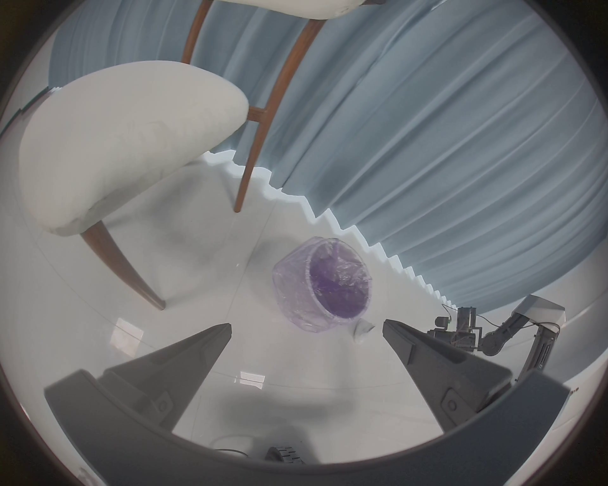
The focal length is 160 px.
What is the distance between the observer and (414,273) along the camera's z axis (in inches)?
45.67

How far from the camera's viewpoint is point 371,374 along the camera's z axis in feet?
1.958

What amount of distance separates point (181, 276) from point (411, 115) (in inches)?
34.50

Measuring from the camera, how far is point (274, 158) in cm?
70.3

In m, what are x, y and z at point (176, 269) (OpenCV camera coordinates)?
(-0.392, 0.081, 0.419)

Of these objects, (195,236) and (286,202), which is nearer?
(195,236)

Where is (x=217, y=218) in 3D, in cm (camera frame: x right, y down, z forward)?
(-32.1, -9.3, 56.1)

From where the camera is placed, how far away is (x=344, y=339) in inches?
24.12

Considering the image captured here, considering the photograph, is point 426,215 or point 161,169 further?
point 426,215

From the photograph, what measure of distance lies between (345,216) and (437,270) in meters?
0.909

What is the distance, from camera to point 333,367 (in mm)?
532

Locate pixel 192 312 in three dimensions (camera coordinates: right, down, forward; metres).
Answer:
(-0.326, 0.202, 0.396)

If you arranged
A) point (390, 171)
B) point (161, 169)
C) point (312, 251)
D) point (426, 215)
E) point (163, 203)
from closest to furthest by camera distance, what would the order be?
1. point (161, 169)
2. point (312, 251)
3. point (163, 203)
4. point (390, 171)
5. point (426, 215)

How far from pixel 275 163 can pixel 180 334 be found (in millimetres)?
749

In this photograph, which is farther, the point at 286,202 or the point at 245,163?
the point at 286,202

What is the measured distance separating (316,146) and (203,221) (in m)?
0.488

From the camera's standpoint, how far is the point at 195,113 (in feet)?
0.439

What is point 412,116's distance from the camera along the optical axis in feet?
1.221

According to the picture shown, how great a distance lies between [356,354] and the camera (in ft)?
1.996

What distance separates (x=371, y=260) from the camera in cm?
93.3

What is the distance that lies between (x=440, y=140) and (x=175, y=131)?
74.4cm

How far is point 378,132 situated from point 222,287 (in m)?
0.740

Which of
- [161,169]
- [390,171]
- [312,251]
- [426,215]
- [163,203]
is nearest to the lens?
[161,169]
